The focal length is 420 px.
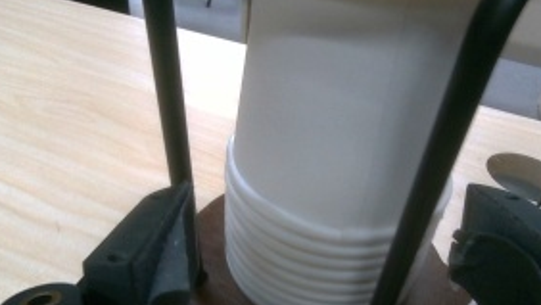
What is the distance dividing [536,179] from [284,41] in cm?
22.4

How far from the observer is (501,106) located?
1.750 m

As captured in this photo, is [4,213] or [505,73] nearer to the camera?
[4,213]

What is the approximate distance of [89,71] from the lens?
1.022ft

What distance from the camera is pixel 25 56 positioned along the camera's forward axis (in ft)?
1.062

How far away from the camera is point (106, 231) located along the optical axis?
184 mm

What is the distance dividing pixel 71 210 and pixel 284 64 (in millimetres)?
142

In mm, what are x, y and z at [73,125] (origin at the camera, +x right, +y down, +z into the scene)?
(-115, -15, 252)

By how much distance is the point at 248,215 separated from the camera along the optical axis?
12.4 cm

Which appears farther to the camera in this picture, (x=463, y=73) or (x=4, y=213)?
(x=4, y=213)

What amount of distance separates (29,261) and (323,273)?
0.402ft

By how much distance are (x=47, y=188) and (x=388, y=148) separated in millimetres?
173

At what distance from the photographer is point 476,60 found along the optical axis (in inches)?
2.71

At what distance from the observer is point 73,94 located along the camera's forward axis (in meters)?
0.282

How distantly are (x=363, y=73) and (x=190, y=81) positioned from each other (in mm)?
236

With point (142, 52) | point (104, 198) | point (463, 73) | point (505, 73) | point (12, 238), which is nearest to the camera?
point (463, 73)

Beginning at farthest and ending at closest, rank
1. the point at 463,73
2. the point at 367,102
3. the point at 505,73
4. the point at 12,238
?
the point at 505,73
the point at 12,238
the point at 367,102
the point at 463,73

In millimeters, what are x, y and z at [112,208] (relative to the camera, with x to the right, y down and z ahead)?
(-74, 26, 196)

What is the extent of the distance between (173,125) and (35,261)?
10.3 cm

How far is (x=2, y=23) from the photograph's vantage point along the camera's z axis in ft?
1.229

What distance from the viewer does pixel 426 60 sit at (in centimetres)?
8.9

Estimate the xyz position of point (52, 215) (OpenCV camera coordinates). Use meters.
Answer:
(-0.098, 0.029, 0.190)

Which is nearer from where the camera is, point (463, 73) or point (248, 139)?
point (463, 73)
